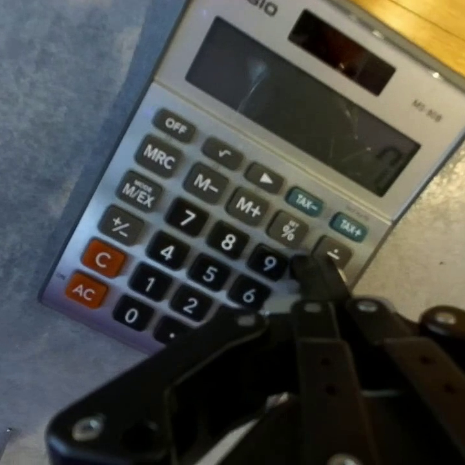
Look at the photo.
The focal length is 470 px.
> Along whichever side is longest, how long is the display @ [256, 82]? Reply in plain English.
The overall length of the display @ [256, 82] works out to 3.3 in.
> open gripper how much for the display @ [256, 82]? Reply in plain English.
The width across the display @ [256, 82] works out to 0.9 in.
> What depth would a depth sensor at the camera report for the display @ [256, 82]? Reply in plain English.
The distance between the camera and the display @ [256, 82] comes out to 6.4 in.
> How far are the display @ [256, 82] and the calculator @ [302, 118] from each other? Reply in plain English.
A string stretched from the display @ [256, 82] to the calculator @ [302, 118] would measure 0.8 in.
